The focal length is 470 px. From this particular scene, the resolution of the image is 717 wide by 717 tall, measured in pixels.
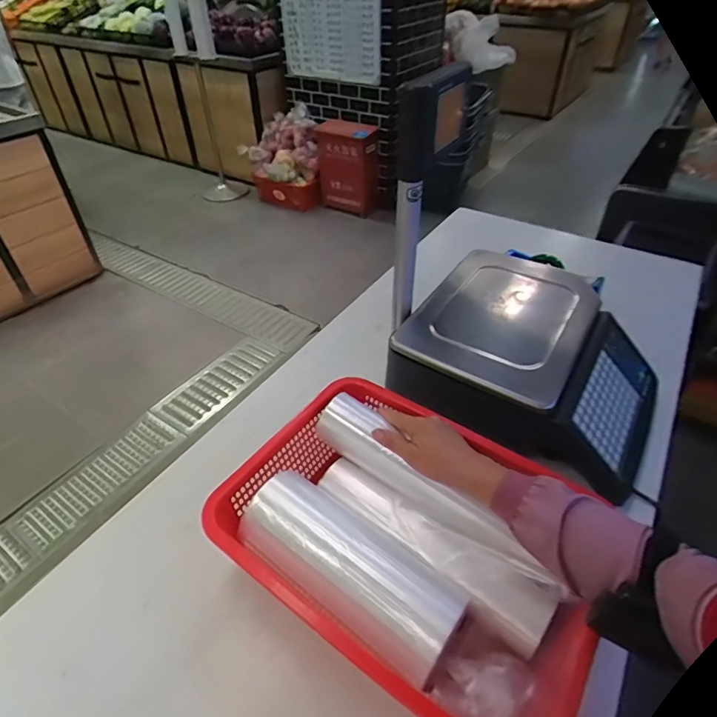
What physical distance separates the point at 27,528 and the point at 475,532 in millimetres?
1708

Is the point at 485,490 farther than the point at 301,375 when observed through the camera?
No

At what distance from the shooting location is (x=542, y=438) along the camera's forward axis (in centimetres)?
66.9

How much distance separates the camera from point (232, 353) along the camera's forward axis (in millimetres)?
2264

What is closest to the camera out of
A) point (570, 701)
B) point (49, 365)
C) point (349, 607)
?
point (570, 701)

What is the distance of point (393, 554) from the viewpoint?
20.67 inches

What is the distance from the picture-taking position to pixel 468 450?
1.834 feet

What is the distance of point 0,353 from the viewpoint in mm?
2202

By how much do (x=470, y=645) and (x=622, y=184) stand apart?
6.199 feet

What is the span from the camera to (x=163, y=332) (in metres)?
2.48

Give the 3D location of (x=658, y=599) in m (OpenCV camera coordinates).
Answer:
(0.261, 0.209, 0.406)

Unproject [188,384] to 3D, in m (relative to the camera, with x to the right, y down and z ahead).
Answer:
(-0.781, 0.121, 2.150)

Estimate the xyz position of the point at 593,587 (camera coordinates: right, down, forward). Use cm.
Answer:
(22.9, 22.2, 45.5)

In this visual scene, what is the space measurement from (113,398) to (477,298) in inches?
83.89

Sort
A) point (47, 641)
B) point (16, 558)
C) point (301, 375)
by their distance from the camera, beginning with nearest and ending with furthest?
point (47, 641)
point (301, 375)
point (16, 558)

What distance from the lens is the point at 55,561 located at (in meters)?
1.51

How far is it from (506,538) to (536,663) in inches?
4.84

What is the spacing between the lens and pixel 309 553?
53.0 cm

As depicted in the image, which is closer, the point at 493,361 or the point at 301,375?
the point at 493,361

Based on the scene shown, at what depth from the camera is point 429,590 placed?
0.49 meters

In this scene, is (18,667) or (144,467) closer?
(18,667)

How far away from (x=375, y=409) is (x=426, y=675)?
323mm

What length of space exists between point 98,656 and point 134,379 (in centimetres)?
205.3
